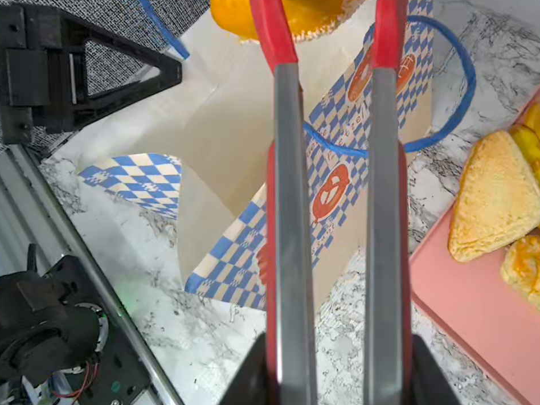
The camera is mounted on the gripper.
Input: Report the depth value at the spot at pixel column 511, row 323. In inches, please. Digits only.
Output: 16
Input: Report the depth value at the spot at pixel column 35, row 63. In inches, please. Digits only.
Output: 9
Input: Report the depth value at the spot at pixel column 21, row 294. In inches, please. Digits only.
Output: 17
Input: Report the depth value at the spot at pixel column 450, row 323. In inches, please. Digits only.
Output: 17
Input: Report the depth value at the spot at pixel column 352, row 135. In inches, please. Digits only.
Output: 12
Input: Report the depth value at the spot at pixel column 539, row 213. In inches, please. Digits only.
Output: 15
